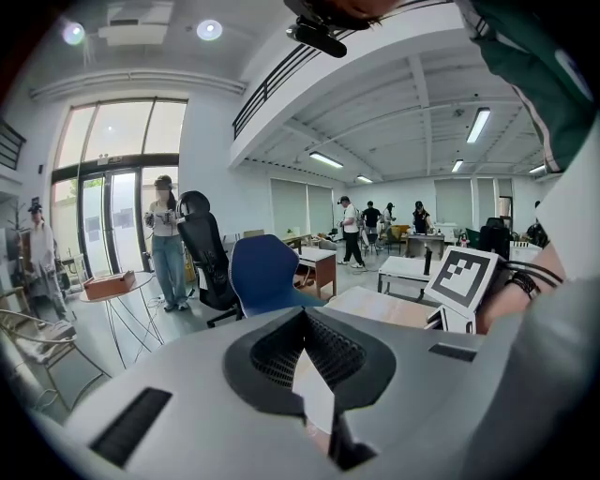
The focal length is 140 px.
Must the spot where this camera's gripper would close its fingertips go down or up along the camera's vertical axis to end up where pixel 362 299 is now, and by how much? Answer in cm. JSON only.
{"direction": "down", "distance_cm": 12.4}

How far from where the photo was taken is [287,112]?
147.1 centimetres

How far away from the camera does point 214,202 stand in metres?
2.868

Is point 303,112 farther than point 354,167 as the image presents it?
No

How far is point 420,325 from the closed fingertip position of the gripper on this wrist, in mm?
319

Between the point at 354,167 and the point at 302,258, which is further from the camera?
the point at 354,167

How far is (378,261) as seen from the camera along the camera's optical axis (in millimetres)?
3301

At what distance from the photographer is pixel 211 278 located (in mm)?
845

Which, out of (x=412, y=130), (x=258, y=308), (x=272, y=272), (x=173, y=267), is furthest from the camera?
(x=412, y=130)

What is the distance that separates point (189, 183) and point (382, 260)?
487.4 cm

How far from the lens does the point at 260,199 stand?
365.8 cm

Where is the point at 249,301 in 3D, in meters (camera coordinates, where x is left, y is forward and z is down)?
(0.298, 0.748, 0.359)

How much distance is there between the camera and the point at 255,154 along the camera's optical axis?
304.3 cm

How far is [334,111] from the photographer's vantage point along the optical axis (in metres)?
1.714

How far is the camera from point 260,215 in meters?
3.676

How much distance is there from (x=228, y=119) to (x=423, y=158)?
214.80 inches

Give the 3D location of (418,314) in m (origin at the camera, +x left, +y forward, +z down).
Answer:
(-0.290, 0.267, 0.188)

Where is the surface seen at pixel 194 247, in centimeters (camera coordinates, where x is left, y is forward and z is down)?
(78.9, 89.9, 6.0)

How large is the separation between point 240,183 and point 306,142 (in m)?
1.840

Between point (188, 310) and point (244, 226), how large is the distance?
94.32 inches

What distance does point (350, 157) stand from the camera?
3.236m

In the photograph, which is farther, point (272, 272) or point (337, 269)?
point (337, 269)

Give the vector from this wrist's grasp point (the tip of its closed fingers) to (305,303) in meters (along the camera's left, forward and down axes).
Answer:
(-0.013, 0.724, 0.347)

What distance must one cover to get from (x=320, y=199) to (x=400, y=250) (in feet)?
10.874

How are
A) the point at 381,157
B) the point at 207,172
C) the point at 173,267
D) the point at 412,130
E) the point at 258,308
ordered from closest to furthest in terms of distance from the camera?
the point at 258,308
the point at 173,267
the point at 412,130
the point at 207,172
the point at 381,157

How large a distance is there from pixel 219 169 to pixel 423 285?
3991 mm

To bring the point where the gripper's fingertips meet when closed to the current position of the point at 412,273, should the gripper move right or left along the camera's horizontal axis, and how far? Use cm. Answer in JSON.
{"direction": "right", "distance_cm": 79.0}
